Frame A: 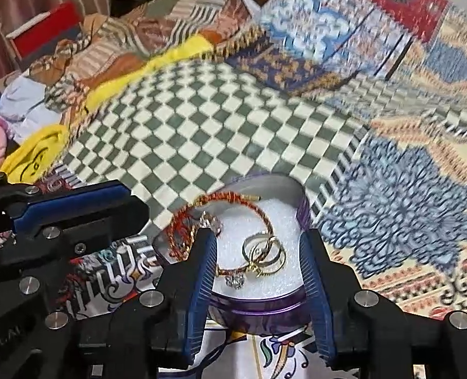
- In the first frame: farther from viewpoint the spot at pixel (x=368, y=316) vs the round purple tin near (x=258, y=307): the round purple tin near (x=258, y=307)
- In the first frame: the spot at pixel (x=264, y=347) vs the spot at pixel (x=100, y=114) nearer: the spot at pixel (x=264, y=347)
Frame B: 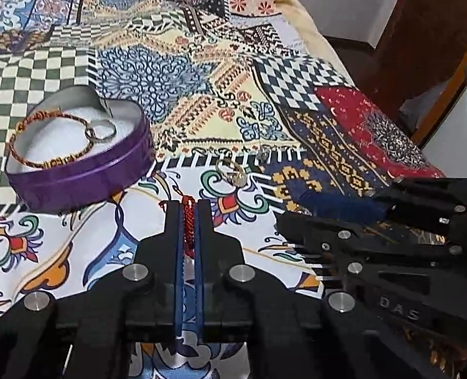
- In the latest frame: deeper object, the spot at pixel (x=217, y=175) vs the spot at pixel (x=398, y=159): the spot at pixel (x=398, y=159)
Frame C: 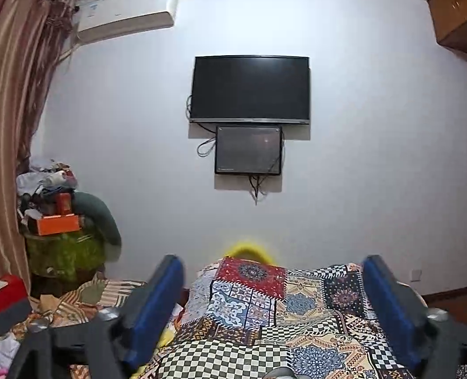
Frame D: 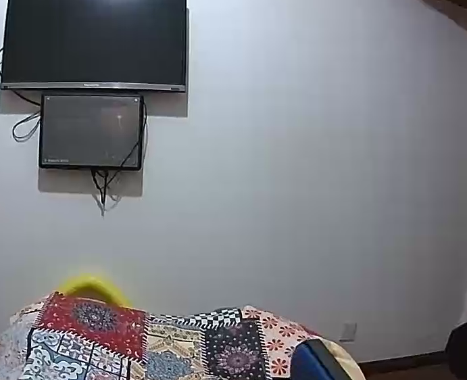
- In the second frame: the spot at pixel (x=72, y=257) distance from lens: 0.16 m
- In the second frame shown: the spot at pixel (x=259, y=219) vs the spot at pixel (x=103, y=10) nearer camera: the spot at pixel (x=259, y=219)
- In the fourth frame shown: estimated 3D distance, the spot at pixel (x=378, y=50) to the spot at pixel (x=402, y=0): 0.40 m
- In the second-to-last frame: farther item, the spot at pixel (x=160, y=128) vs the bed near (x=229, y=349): the spot at pixel (x=160, y=128)
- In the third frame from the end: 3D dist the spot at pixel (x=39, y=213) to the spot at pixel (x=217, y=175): 0.13 m
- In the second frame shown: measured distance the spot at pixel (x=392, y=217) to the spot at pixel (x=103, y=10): 0.56 m
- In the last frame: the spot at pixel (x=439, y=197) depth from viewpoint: 2.04 m
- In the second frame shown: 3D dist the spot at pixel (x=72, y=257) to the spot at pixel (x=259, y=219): 0.11 m
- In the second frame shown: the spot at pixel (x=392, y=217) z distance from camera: 0.19 m
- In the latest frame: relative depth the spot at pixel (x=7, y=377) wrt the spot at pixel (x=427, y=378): -1.35 m
